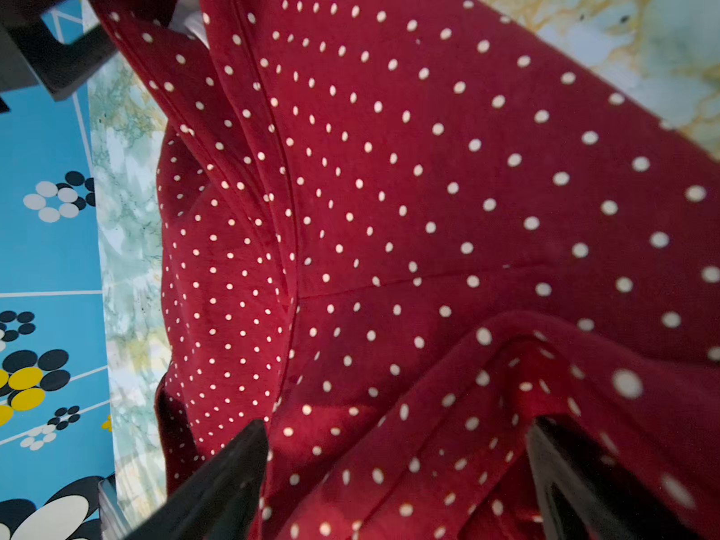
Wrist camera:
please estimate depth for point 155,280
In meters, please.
Maybe 0.321 m.
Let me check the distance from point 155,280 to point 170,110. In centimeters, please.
That's roughly 20.7 cm.
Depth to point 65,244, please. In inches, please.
Somewhere near 16.9 in.
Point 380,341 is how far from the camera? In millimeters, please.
Around 119 mm.
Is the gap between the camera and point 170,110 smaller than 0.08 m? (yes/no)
no
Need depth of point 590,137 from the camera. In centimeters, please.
Its depth is about 8.5 cm.
